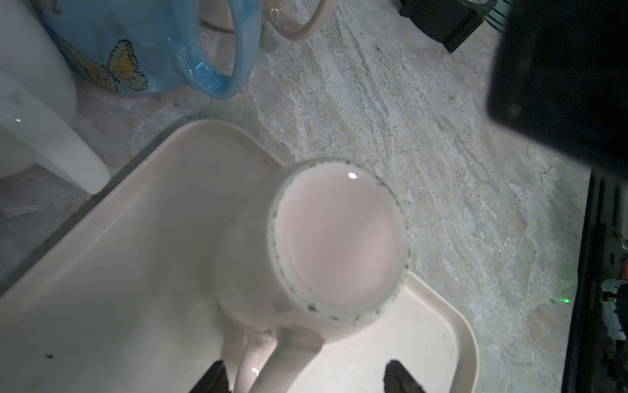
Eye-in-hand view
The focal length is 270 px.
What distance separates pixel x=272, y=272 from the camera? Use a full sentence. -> In camera coordinates, pixel x=272, y=272 has a depth of 7.6 centimetres.
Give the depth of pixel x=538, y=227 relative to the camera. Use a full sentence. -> From the lens, pixel x=538, y=227 is about 29.7 centimetres away.
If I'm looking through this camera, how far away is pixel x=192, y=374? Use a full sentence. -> The distance from the camera to pixel x=192, y=374 is 14.2 centimetres.
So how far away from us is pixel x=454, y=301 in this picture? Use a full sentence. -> The z-distance from the camera to pixel x=454, y=301 is 22.7 centimetres.
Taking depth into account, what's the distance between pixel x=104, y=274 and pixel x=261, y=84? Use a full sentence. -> Measured point to point, pixel x=104, y=274 and pixel x=261, y=84 are 16.2 centimetres apart.
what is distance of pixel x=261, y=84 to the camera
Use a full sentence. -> The distance between the lens and pixel x=261, y=84 is 22.0 centimetres.
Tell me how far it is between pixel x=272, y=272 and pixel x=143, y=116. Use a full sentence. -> Pixel x=272, y=272 and pixel x=143, y=116 are 16.0 centimetres apart.
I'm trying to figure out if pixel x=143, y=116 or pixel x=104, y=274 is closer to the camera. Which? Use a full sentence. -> Comparing how far pixel x=143, y=116 and pixel x=104, y=274 are from the camera, the nearer is pixel x=104, y=274.
